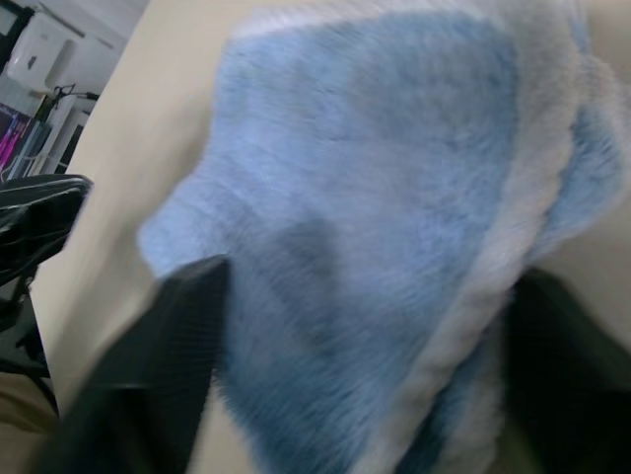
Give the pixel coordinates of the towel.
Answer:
[375, 178]

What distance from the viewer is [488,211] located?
0.07 m

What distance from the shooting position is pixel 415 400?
7.1cm

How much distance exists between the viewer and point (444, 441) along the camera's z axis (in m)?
0.07

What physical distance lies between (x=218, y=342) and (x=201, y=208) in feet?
0.20

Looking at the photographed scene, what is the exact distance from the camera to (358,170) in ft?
0.32

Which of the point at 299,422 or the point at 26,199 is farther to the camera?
the point at 26,199

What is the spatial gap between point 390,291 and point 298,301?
0.02 metres

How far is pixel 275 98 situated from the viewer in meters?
0.12

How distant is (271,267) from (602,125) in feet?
0.25

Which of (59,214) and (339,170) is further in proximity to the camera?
(59,214)

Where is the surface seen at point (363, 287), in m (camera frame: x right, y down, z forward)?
(0.011, 0.011, 0.085)

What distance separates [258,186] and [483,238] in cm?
7.1

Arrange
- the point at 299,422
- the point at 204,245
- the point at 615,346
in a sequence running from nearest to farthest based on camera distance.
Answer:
the point at 615,346 → the point at 299,422 → the point at 204,245

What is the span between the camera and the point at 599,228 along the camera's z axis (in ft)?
0.23

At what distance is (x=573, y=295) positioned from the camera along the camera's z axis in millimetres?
68

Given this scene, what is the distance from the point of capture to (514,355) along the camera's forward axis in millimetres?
69

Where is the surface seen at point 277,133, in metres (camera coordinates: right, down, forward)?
(-0.010, -0.032, 0.121)
